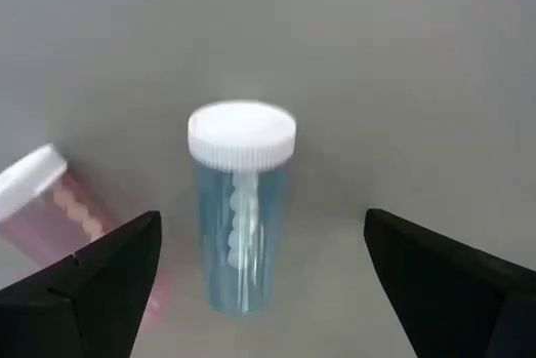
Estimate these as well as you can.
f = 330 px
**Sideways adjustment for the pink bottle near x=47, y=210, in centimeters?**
6.3cm to the left, more or less.

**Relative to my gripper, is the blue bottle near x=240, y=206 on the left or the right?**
The answer is left.

